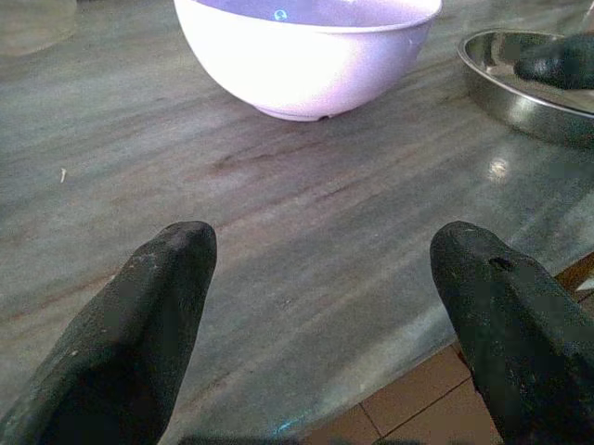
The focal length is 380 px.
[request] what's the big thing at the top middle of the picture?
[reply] a bowl
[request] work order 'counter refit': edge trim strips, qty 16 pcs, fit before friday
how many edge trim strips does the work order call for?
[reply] 16 pcs
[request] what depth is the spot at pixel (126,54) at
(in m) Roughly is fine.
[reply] 0.27
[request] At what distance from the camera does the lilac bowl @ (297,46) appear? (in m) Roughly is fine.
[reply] 0.15
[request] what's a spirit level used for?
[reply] it's for checking whether a surface is perfectly horizontal or vertical.
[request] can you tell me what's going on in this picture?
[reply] two dark gripper fingers reach over a grey streaky stone-look counter with a pale lilac bowl and a shiny metal dish on it, and some brown floor tiles show below.
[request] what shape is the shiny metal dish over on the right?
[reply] round and shallow
